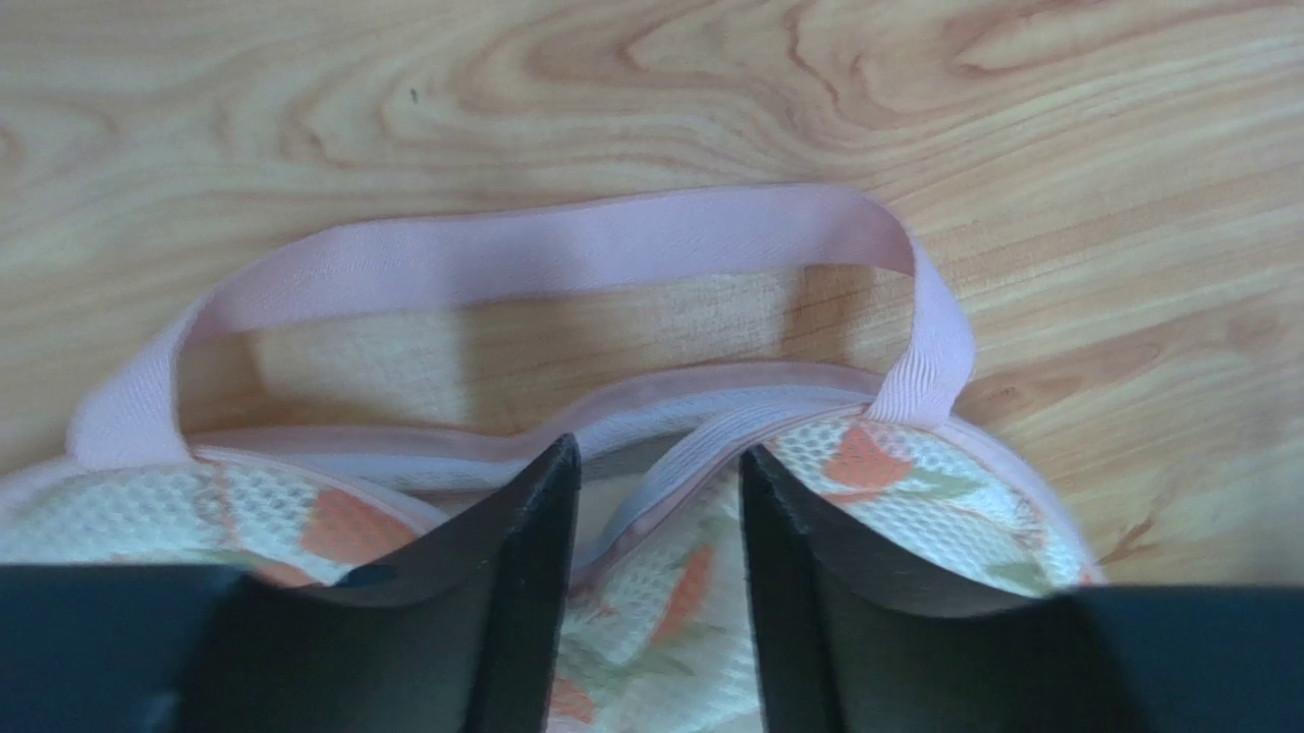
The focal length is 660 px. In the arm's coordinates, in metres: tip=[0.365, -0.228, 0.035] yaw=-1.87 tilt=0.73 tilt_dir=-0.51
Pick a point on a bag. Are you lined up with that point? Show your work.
Bag: pixel (296, 502)
Spot straight below the gripper: (656, 455)
Error right in the picture ≈ -0.075 m
Error up in the picture ≈ -0.005 m
Picture right, in the arm's axes = (cos(yaw), sin(yaw)) = (cos(-1.87), sin(-1.87)) = (-0.295, -0.956)
Picture up, in the arm's axes = (-sin(yaw), cos(yaw)) = (0.956, -0.295)
Move = error right · picture right + error up · picture up = -0.075 · (-0.295, -0.956) + (-0.005) · (0.956, -0.295) = (0.017, 0.073) m
Goal = tip + move = (0.365, -0.228) + (0.017, 0.073) = (0.382, -0.155) m
Distance to move = √(0.017² + 0.073²) = 0.075 m
Lined up (within 0.02 m)? 0.075 ≥ 0.02, so no
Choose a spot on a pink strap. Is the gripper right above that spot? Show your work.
Pink strap: pixel (404, 263)
Spot straight below the gripper: (656, 455)
Error right in the picture ≈ -0.055 m
Error up in the picture ≈ 0.043 m
Picture right, in the arm's axes = (cos(yaw), sin(yaw)) = (cos(-1.87), sin(-1.87)) = (-0.295, -0.956)
Picture up, in the arm's axes = (-sin(yaw), cos(yaw)) = (0.956, -0.295)
Move = error right · picture right + error up · picture up = -0.055 · (-0.295, -0.956) + 0.043 · (0.956, -0.295) = (0.057, 0.040) m
Goal = tip + move = (0.365, -0.228) + (0.057, 0.040) = (0.422, -0.188) m
Distance to move = √(0.057² + 0.040²) = 0.070 m
Lined up (within 0.02 m)? 0.070 ≥ 0.02, so no
